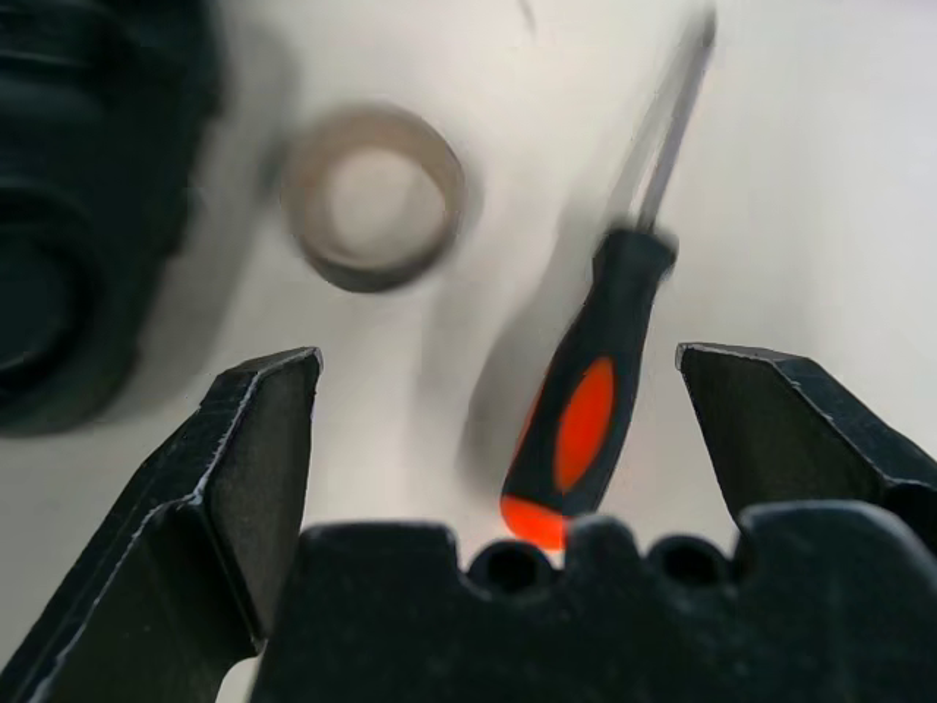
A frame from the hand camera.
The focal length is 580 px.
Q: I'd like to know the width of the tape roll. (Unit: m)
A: Approximately 0.053 m
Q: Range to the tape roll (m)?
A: Approximately 0.171 m
